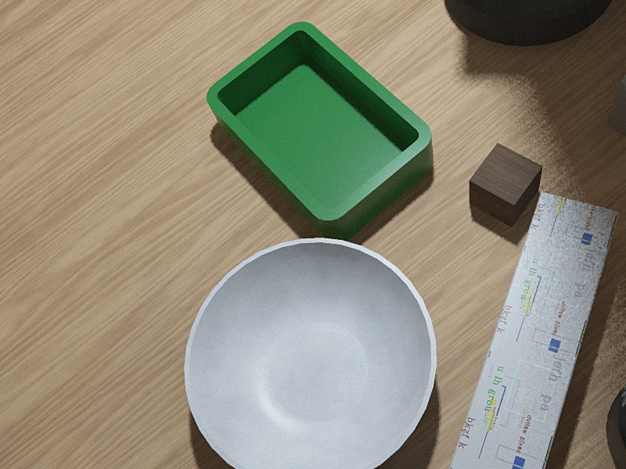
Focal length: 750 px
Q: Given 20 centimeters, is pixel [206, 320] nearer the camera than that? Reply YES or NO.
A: NO
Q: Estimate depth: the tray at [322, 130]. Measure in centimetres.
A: 55.2
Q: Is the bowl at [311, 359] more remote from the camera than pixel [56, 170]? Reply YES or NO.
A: NO
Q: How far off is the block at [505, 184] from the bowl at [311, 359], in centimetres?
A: 16.5
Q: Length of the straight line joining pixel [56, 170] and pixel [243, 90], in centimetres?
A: 16.1
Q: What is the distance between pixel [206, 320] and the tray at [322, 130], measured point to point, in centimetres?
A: 17.0
